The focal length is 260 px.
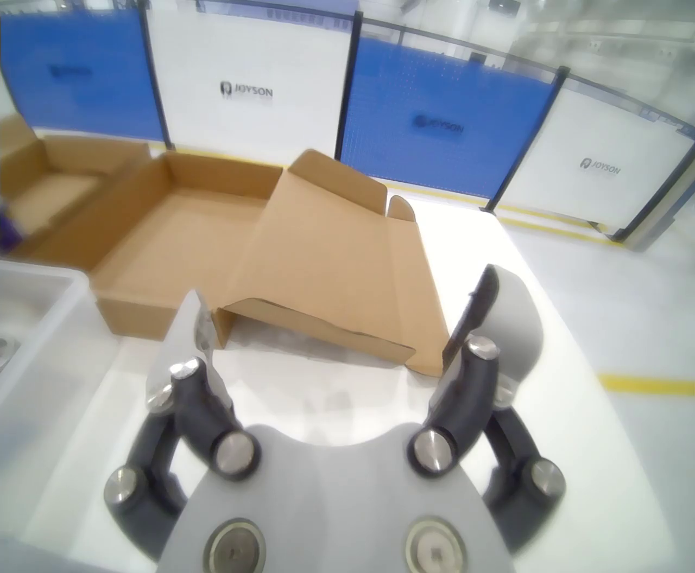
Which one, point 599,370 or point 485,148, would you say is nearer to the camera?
point 599,370

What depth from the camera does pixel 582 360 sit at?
33.9 centimetres

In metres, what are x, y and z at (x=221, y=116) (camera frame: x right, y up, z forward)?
(-0.949, 1.318, 2.122)

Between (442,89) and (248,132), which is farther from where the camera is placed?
(248,132)

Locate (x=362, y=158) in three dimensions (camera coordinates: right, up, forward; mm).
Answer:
(224, 1025, 2271)

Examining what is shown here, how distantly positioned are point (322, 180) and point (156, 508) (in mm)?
466

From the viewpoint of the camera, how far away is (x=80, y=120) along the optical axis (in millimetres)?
2179

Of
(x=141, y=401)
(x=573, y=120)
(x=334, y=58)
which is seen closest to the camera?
(x=141, y=401)

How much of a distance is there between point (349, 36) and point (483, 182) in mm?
1622

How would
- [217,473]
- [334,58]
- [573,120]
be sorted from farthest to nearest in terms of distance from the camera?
1. [573,120]
2. [334,58]
3. [217,473]

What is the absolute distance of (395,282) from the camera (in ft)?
1.25

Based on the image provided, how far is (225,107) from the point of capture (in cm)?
206.8

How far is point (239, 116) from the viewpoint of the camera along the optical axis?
211.1 centimetres

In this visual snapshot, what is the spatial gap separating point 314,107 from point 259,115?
0.46 m

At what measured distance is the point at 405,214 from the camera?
0.51 metres

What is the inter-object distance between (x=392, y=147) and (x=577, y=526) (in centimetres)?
239.7

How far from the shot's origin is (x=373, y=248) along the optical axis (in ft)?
1.35

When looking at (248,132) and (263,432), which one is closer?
(263,432)

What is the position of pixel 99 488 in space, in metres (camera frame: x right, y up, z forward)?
(-0.184, -0.166, 0.186)

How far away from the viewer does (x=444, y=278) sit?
418 mm

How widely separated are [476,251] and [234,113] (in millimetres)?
2331

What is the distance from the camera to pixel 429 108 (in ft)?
6.44

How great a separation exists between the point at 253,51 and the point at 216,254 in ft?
7.09
